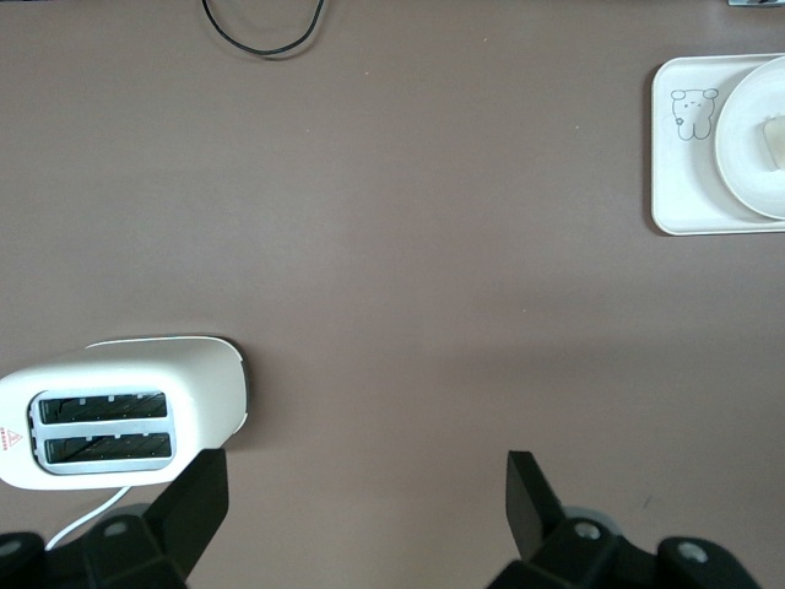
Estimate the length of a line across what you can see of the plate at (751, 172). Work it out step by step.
True size ≈ 16.7 cm
Edge pixels: (750, 74), (750, 207)
Size in pixels = 207 − 74 = 133 px
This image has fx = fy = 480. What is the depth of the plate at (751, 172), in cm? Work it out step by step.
Depth = focal length × true size ÷ size in pixels = 480 × 16.7 ÷ 133 = 60.3 cm
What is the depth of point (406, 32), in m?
0.599
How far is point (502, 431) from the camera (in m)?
0.641
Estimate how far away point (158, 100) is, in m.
0.604
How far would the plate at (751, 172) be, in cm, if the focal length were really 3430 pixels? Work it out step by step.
Depth = focal length × true size ÷ size in pixels = 3430 × 16.7 ÷ 133 = 430.7 cm
